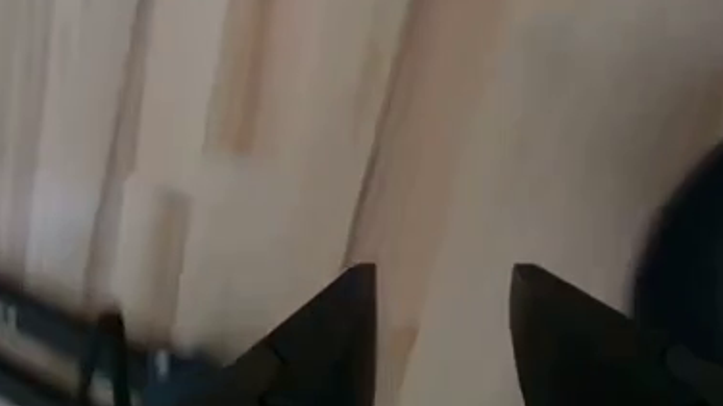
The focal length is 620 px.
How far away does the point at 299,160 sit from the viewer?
31.2 centimetres

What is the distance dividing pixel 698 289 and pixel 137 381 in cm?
29.6

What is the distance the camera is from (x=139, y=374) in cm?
36.2

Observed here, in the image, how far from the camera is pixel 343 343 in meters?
0.075

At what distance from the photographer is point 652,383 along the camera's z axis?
0.207 ft

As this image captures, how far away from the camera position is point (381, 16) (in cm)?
28.2

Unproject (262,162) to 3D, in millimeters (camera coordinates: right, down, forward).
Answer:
(-50, -21, 320)

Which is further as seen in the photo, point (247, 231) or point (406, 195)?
point (247, 231)

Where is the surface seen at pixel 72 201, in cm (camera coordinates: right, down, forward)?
(-16.8, -0.1, 37.1)

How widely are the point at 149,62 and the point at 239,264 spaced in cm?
11.7

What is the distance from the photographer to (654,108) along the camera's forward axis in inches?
9.67

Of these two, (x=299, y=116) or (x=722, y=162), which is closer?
(x=722, y=162)

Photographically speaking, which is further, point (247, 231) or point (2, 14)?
point (2, 14)

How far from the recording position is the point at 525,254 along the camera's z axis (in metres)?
0.277

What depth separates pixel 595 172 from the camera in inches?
10.18

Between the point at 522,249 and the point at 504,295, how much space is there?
0.077ft

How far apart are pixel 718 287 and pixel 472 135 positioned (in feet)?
0.387

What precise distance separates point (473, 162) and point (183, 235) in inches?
6.56

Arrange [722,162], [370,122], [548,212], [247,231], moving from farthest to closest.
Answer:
[247,231] → [370,122] → [548,212] → [722,162]

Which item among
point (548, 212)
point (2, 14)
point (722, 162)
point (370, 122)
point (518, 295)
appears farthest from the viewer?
point (2, 14)

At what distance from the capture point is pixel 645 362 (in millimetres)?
67

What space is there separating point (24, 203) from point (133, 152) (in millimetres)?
90

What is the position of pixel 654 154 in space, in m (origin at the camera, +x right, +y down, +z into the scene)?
(0.121, -0.020, 0.249)
